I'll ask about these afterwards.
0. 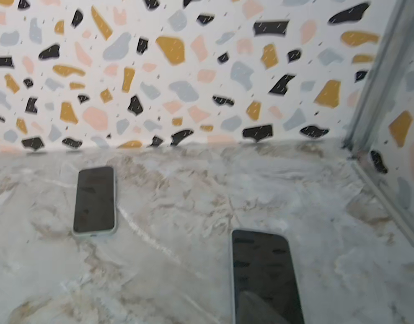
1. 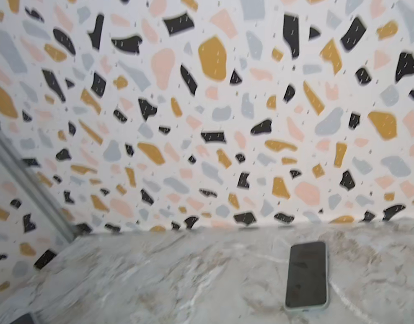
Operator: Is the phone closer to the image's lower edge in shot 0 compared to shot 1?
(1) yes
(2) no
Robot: (2) no
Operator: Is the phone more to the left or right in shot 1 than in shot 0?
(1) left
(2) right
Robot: (2) right
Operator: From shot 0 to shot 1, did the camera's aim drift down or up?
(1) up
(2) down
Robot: (1) up
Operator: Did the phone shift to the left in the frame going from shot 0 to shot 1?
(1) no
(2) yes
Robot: (1) no
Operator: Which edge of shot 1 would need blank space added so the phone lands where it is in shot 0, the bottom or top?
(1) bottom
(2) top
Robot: (1) bottom
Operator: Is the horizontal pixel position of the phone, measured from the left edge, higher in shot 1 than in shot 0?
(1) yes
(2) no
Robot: (1) yes
